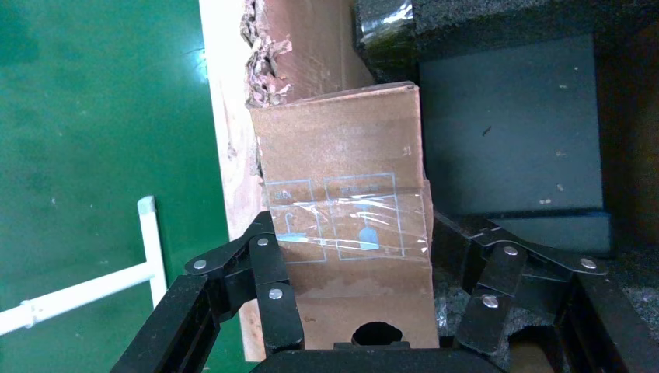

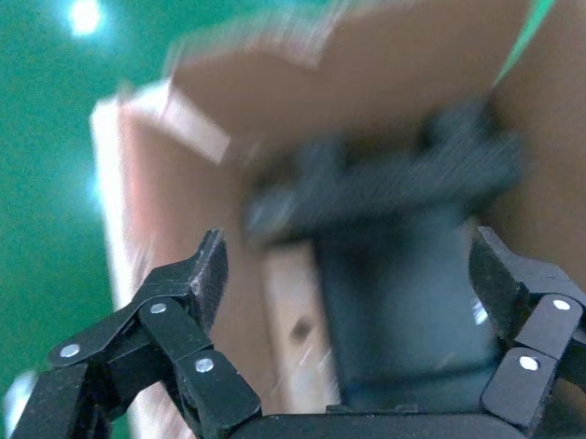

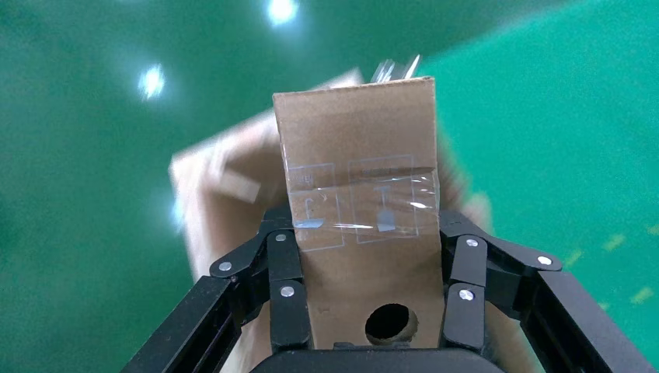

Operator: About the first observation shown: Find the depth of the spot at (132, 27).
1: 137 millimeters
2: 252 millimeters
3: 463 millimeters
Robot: 3
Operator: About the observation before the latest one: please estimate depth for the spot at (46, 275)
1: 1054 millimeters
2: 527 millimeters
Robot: 2
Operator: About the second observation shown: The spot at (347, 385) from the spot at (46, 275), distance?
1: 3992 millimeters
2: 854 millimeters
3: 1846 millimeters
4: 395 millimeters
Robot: 4
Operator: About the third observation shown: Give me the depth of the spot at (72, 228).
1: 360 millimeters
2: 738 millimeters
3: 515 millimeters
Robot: 2
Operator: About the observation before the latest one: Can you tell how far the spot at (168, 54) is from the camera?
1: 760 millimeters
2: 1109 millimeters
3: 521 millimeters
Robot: 3
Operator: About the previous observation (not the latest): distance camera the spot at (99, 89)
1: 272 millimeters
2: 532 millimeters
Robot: 2
